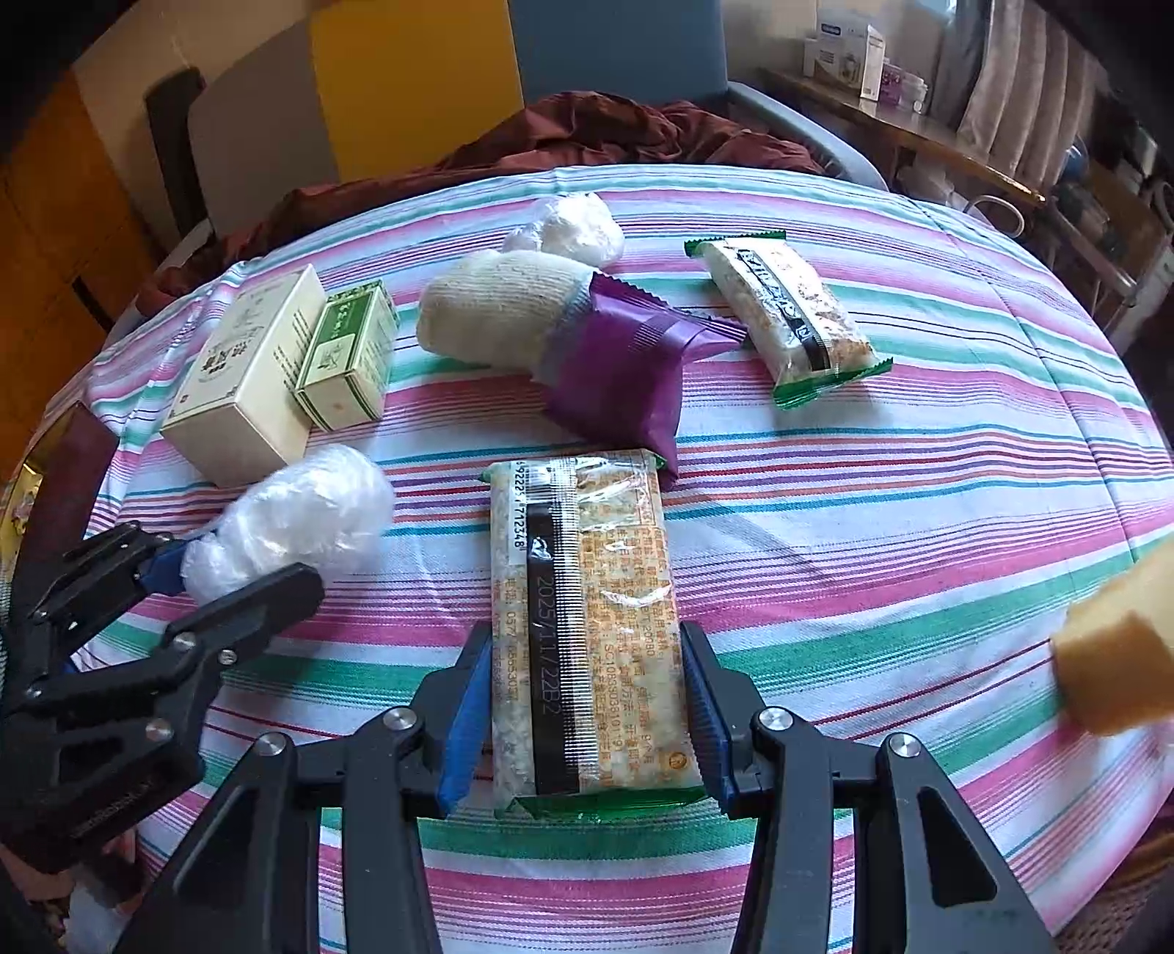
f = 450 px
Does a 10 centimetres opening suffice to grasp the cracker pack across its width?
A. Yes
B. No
A. Yes
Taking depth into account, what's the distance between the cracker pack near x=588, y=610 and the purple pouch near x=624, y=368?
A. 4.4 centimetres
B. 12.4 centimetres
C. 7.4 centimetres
C. 7.4 centimetres
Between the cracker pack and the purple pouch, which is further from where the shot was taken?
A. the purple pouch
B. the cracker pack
A. the purple pouch
